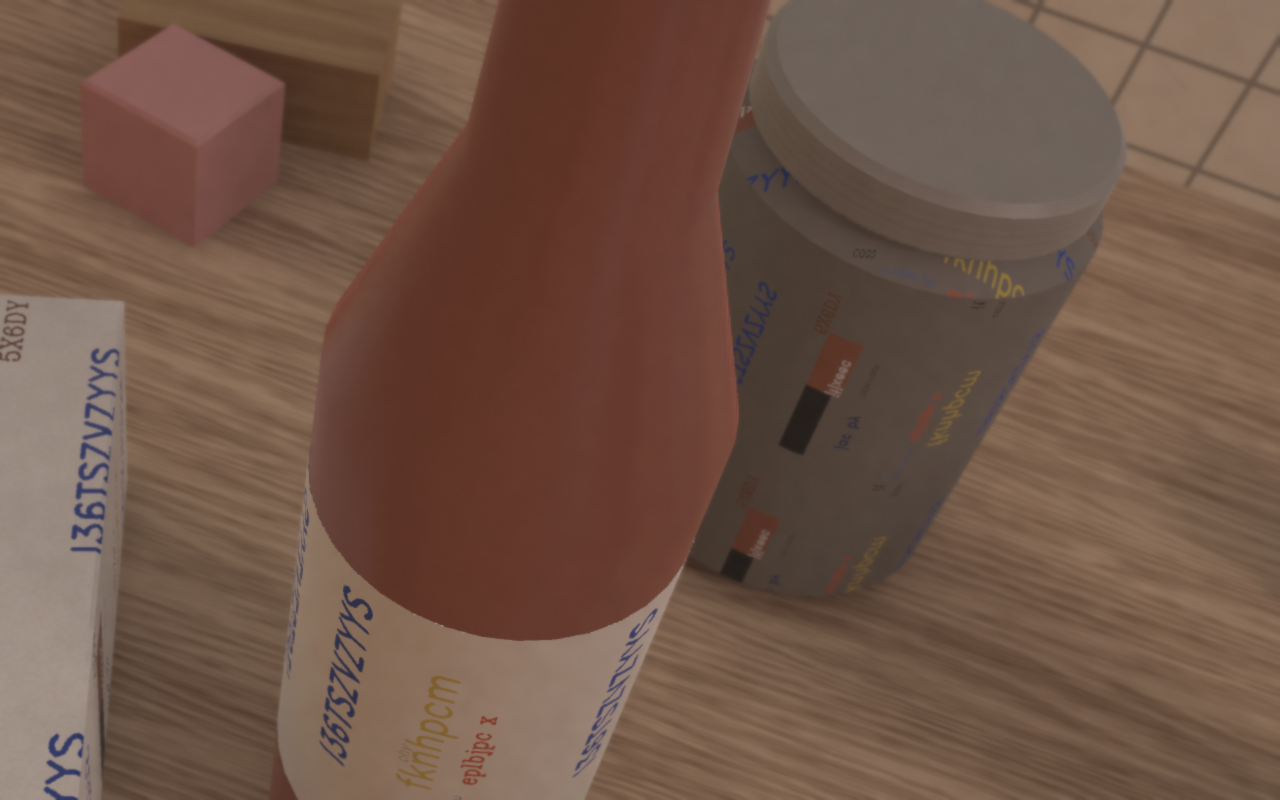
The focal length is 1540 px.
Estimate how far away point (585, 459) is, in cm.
19.4
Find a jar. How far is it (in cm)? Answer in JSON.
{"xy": [890, 270], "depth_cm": 29.9}
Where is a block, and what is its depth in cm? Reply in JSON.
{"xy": [298, 50], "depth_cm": 43.0}
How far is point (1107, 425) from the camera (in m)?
0.45
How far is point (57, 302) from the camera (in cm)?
30.9
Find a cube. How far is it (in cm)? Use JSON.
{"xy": [181, 133], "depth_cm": 38.7}
